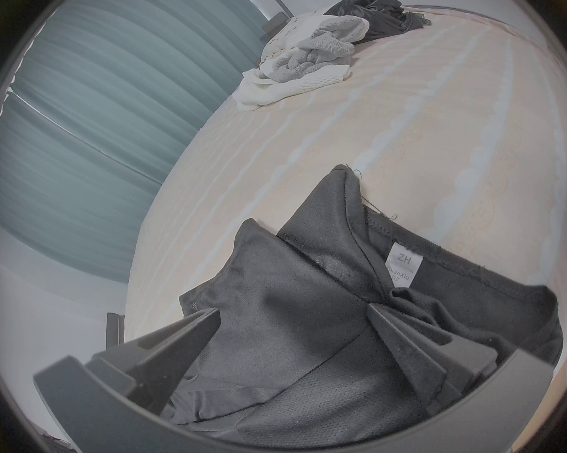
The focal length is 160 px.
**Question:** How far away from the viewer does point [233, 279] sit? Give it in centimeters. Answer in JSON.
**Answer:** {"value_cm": 14.7}

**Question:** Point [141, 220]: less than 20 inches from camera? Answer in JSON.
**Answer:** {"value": false}

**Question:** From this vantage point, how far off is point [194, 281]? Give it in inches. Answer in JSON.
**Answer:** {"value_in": 8.5}

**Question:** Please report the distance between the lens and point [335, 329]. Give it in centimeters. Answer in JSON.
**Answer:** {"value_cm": 8.2}

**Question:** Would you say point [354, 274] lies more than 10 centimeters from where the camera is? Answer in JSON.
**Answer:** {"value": false}

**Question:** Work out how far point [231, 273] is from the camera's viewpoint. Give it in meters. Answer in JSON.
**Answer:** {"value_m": 0.152}

